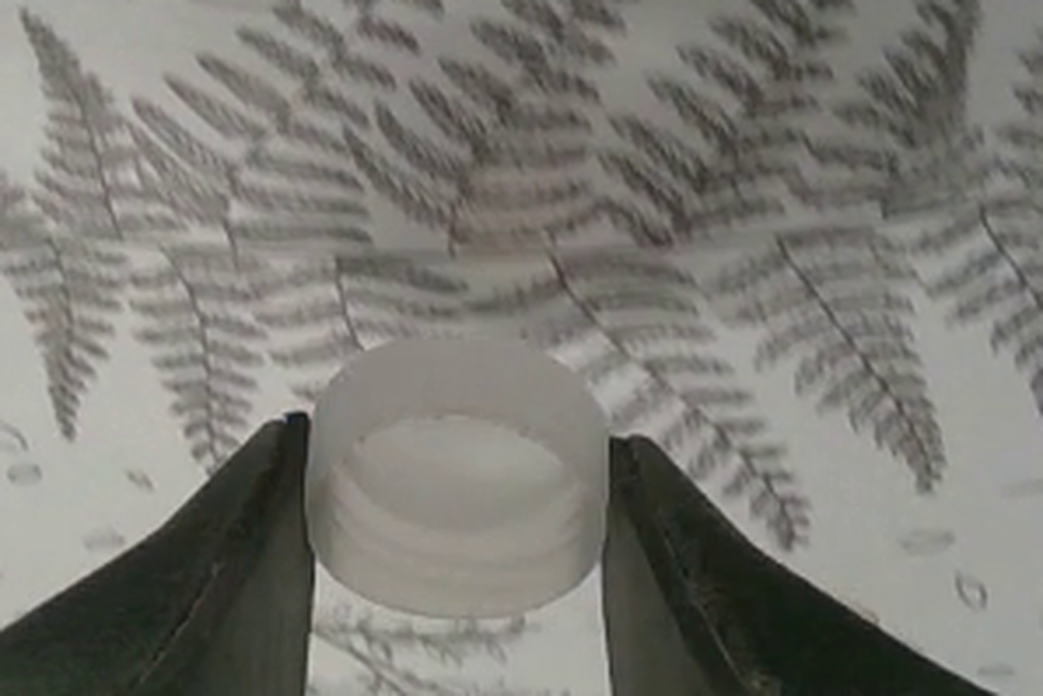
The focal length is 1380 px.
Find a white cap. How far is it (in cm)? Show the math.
Pixel: (456, 459)
Edges: (458, 337), (458, 617)
Span in the image = 617 − 337 = 280 px
Real span ≈ 3.1 cm
Depth = focal length × real span ÷ span in the image = 1380 × 3.1 ÷ 280 = 15.3 cm
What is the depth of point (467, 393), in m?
0.14
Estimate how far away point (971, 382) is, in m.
0.16
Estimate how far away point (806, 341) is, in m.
0.16
